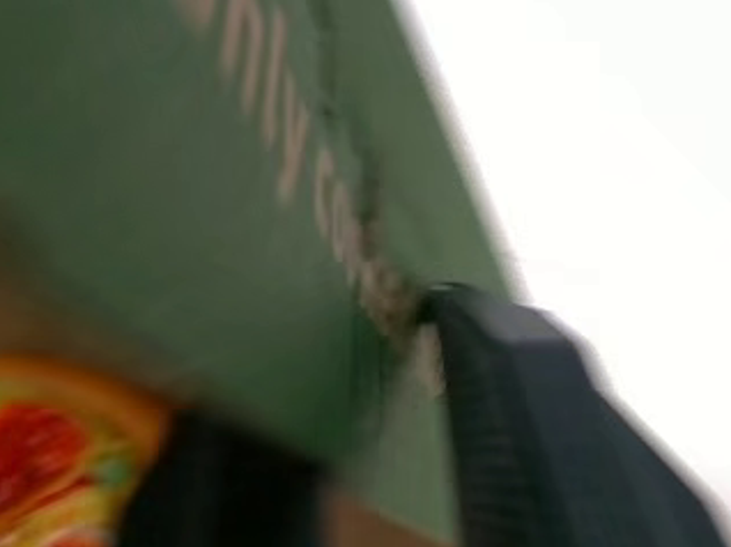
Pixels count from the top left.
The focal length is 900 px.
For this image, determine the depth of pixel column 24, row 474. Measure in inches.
8.7in

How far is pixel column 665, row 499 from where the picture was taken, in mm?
69mm

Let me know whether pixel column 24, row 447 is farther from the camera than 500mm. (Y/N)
N

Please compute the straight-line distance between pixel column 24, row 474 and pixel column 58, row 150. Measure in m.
0.178m

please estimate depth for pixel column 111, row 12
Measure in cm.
6.5cm

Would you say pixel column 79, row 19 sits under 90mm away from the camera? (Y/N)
Y

